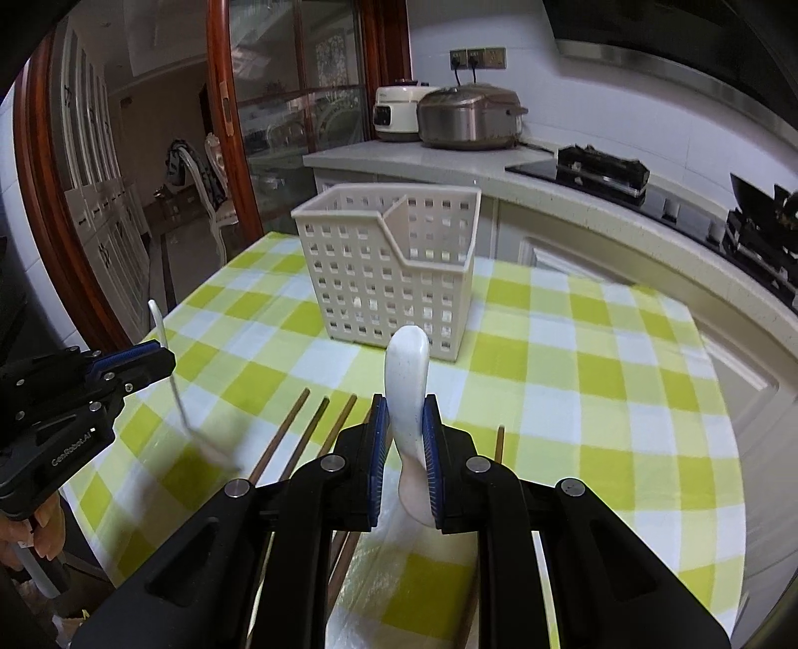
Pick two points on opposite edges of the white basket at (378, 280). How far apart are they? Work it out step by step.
True size ≈ 16.2 cm
Edge pixels: (373, 345), (388, 183)
Size in the image = √((388 - 373)² + (345 - 183)²) = 163 px
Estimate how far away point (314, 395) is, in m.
0.276
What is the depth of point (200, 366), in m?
0.311
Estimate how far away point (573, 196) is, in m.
0.422
